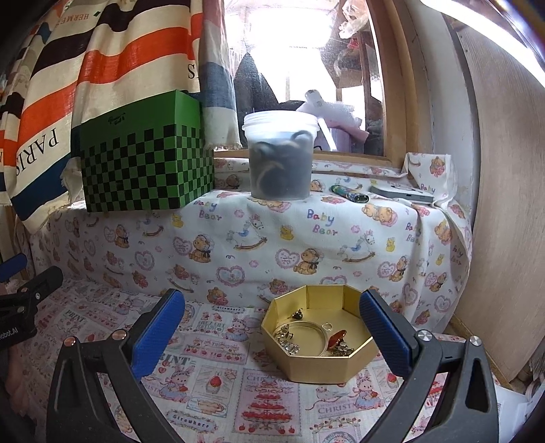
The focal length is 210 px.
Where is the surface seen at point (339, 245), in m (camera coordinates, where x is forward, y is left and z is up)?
(0.235, -0.078, -0.019)

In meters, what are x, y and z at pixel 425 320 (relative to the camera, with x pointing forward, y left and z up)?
(0.274, -0.273, -0.163)

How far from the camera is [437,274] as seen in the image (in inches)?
9.73

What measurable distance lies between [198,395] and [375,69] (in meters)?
1.275

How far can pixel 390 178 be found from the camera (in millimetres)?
327

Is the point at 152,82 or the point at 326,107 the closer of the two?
the point at 152,82

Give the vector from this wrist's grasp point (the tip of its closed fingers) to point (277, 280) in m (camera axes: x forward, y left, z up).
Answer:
(0.131, -0.005, -0.028)

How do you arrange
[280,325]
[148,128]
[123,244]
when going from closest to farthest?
[148,128]
[280,325]
[123,244]

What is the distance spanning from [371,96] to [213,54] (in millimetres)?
877

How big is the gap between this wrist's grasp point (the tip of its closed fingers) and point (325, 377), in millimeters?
106

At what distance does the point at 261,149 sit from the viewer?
0.229m

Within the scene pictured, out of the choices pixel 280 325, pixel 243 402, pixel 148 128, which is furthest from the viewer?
pixel 280 325

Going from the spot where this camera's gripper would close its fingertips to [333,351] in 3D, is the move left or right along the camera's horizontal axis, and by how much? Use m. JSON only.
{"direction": "right", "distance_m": 0.061}

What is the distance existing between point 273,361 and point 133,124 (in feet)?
0.997

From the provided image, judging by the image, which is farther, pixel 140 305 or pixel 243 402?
pixel 140 305

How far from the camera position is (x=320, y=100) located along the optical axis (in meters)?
0.378

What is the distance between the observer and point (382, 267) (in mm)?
241

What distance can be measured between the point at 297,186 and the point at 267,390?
0.223 m

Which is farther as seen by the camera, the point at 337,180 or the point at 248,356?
the point at 337,180

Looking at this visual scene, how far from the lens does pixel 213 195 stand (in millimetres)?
268

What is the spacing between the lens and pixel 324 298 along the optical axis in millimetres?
257

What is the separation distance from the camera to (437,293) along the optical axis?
259 millimetres

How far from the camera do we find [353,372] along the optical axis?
148 millimetres

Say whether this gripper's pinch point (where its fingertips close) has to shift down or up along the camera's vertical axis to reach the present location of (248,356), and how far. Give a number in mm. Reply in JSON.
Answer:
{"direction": "down", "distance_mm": 99}

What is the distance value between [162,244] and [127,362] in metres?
0.228

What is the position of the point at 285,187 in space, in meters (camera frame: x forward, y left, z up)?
(0.242, -0.015, 0.050)

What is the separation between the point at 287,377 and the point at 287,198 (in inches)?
7.76
